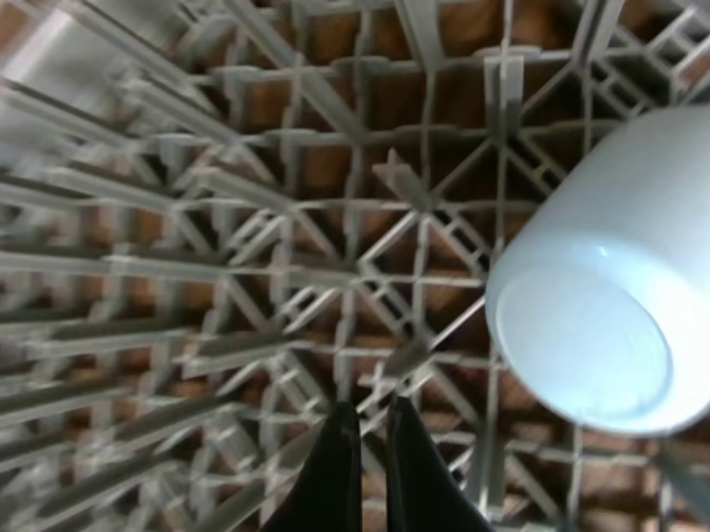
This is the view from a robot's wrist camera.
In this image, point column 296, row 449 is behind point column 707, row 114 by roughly 13 cm.
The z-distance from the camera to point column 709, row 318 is 10 cm.
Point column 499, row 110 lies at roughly 20 cm from the camera.
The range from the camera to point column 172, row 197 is 28 cm.
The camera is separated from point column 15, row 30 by 26 cm.
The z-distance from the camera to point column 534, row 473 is 22 cm.
